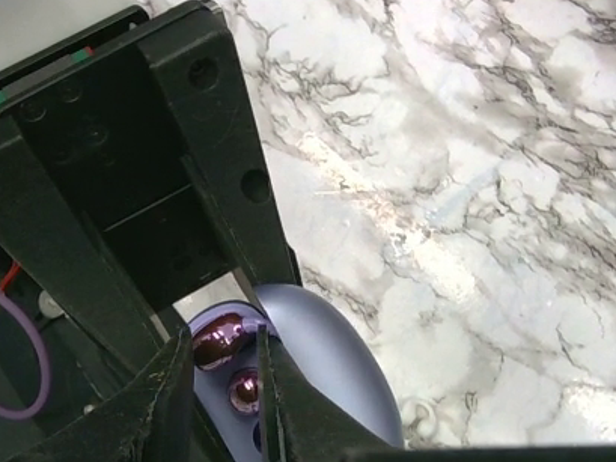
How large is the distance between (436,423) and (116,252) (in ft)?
0.980

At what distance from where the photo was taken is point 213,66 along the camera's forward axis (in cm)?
14.6

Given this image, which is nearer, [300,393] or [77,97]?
[300,393]

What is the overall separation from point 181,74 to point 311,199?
0.327 m

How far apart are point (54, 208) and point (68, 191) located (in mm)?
12

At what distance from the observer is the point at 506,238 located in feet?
1.398

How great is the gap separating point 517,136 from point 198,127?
34.4cm

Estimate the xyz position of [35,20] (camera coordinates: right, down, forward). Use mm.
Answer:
(-67, -52, 141)

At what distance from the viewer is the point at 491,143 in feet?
1.462

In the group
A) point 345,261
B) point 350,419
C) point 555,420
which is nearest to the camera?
point 350,419

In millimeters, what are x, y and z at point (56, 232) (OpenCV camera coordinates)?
(-65, 0, 147)

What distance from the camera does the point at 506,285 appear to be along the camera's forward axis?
41.8cm

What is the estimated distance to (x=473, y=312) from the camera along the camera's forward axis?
0.419 meters

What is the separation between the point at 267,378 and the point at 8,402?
0.462m

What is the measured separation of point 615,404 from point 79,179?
1.196 ft

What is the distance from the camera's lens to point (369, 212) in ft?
1.488

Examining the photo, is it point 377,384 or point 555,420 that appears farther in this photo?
point 555,420

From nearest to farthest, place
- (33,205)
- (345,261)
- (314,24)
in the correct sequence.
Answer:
(33,205) < (345,261) < (314,24)

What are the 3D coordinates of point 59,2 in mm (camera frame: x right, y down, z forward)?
(-61, -56, 142)

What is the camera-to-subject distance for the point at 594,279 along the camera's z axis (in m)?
0.407

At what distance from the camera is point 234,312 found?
155 mm

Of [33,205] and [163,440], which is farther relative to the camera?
[33,205]

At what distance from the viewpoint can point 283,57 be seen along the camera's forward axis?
1.653ft
